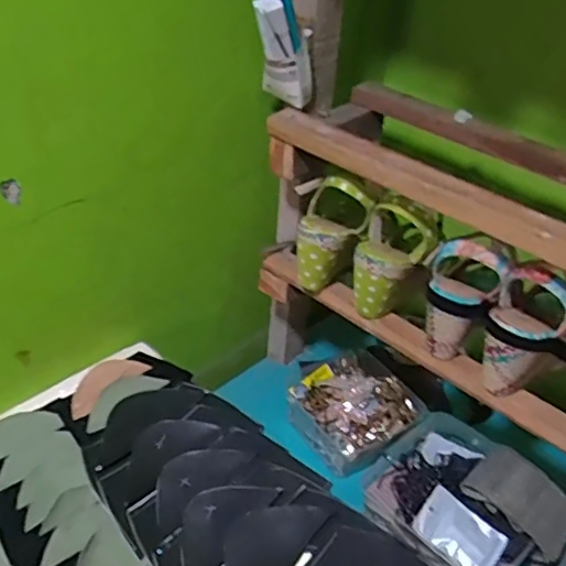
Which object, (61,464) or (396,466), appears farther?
(396,466)

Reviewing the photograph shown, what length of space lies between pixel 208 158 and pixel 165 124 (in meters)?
0.094

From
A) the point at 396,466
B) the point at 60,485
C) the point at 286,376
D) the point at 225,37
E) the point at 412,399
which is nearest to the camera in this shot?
the point at 60,485

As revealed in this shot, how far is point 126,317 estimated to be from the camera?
0.801 m

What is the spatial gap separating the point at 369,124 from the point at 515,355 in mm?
416

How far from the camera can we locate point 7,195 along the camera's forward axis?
0.605 m

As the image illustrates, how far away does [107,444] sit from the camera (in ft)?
2.263

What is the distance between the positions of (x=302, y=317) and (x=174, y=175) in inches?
13.45

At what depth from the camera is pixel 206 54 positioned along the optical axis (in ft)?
2.371

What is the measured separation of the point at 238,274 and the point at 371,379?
253 mm

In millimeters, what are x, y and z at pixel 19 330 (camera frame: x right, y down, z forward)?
(-289, 53, 681)

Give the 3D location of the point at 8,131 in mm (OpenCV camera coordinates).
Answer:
(-252, -139, 574)

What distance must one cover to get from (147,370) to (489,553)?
1.518 ft

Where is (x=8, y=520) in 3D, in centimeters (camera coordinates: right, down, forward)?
(-27.1, 23.4, 61.0)

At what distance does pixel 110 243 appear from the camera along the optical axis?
0.742 metres

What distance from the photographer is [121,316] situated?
79.6 centimetres

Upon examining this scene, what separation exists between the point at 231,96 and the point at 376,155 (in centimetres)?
22.9

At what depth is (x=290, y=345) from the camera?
1.024m

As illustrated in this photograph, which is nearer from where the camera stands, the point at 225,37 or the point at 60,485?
the point at 60,485

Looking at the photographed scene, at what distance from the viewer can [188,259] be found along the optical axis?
2.806ft

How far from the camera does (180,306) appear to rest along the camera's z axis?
0.867 m

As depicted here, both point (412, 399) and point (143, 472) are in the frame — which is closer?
point (143, 472)

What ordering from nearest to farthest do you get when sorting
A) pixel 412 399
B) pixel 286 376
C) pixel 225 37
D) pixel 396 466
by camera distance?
pixel 225 37
pixel 396 466
pixel 412 399
pixel 286 376
